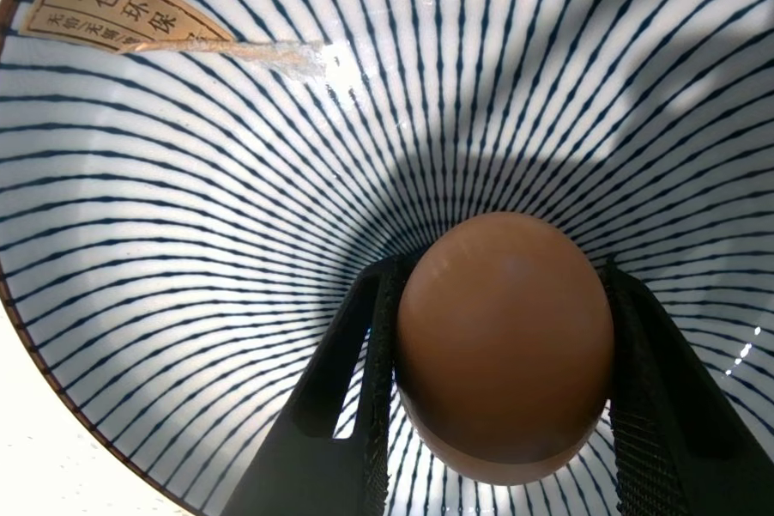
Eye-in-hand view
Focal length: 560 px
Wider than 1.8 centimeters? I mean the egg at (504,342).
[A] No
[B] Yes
[B] Yes
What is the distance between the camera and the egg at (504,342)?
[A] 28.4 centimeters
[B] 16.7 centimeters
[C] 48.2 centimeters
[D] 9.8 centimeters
[D] 9.8 centimeters
